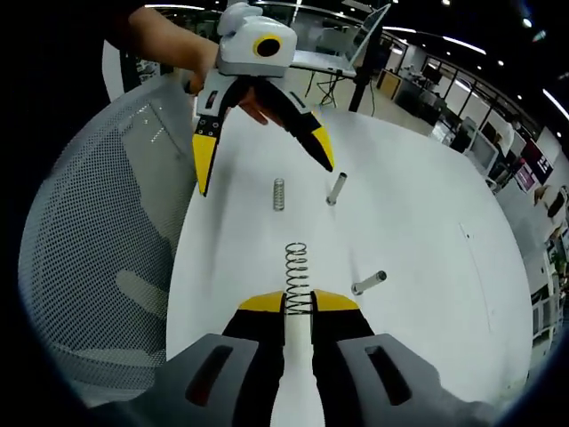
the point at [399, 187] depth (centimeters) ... 36
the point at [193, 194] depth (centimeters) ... 26
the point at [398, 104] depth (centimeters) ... 381
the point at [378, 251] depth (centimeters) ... 25
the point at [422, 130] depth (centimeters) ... 314
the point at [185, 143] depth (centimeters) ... 27
